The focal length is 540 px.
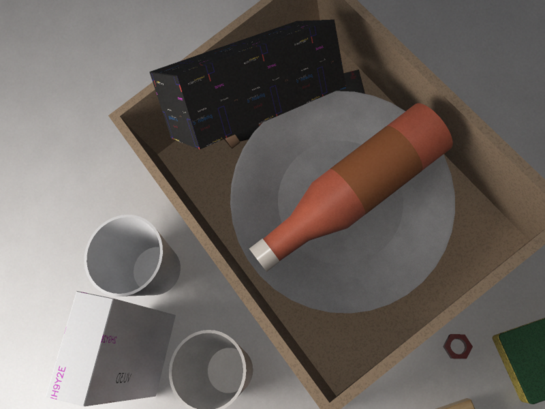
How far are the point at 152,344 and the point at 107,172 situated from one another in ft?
0.835

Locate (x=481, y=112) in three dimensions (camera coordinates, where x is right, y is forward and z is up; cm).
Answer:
(25.9, 66.8, 11.3)

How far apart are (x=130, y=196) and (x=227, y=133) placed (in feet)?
0.780

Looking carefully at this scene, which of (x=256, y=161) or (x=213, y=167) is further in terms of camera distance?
(x=213, y=167)

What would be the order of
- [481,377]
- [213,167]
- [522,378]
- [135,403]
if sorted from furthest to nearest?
1. [213,167]
2. [135,403]
3. [481,377]
4. [522,378]

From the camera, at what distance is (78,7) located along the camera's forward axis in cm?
82.1

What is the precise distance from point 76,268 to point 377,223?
38.8 cm

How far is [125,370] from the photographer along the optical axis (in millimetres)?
544

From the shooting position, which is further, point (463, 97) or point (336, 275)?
point (463, 97)

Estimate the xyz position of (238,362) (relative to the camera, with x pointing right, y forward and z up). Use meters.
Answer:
(-0.039, 0.627, -0.184)

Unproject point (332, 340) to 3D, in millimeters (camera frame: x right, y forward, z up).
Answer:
(69, 617, -156)

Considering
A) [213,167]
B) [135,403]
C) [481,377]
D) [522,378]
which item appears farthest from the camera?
[213,167]

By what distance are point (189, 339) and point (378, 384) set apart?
216 millimetres

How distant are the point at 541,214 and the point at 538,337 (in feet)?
0.413

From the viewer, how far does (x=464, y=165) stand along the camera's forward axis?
62.9 cm

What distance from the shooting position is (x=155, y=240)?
66.2 centimetres

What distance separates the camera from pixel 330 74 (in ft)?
1.923

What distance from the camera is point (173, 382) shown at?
21.46 inches

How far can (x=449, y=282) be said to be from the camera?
61.4cm

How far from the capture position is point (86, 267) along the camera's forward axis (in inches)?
23.21

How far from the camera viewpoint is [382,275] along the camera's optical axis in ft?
1.922

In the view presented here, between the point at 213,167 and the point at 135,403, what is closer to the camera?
the point at 135,403

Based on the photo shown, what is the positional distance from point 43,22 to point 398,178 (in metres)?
0.608
